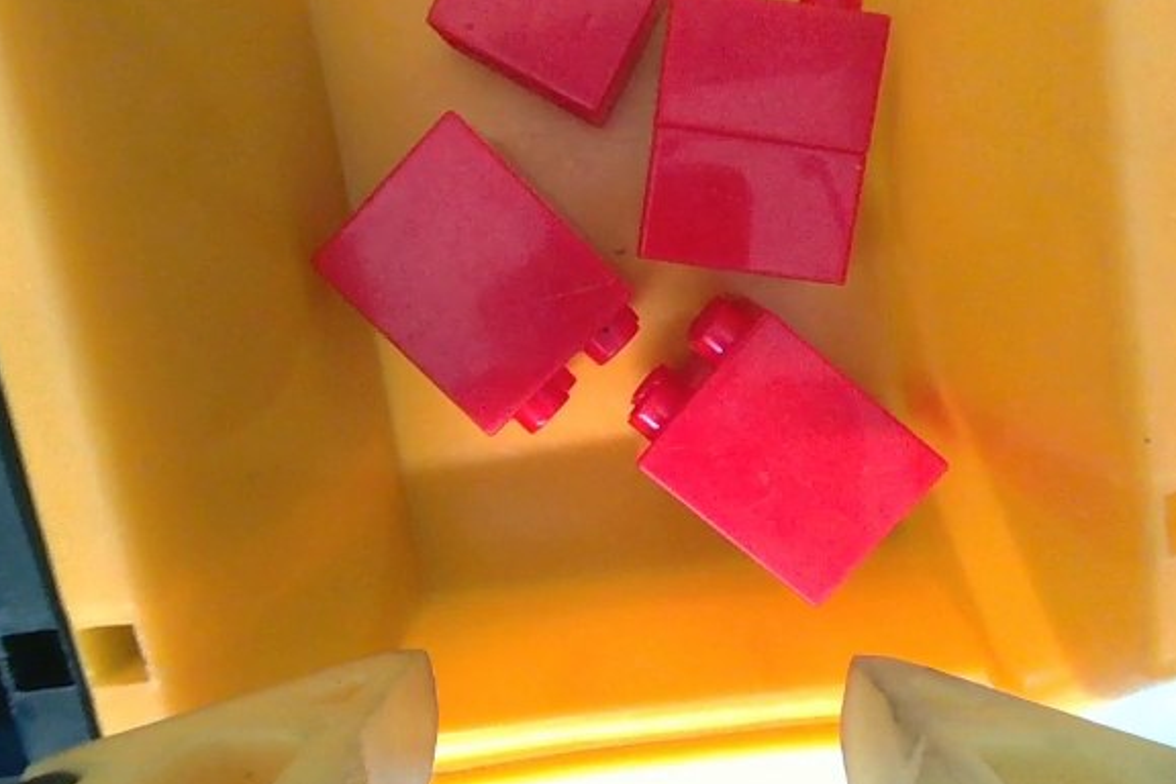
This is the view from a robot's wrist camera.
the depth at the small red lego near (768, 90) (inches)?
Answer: 4.4 in
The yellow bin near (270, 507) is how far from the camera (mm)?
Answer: 108 mm
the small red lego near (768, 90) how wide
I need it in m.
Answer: 0.030 m
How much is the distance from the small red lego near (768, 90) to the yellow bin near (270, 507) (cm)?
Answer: 8.9 cm
